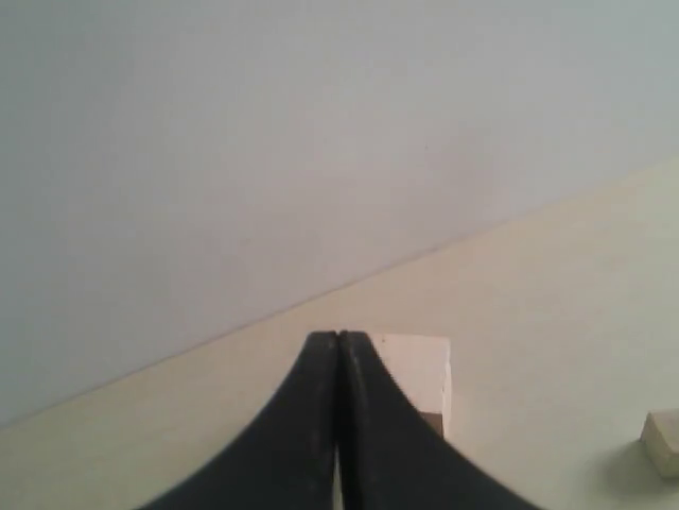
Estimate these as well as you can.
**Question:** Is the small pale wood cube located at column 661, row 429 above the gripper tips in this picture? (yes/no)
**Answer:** No

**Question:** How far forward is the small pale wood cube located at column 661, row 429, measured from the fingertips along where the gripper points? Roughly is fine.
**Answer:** 9 in

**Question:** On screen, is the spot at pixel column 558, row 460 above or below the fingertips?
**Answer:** Below

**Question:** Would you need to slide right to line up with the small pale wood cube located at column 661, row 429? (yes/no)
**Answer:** Yes

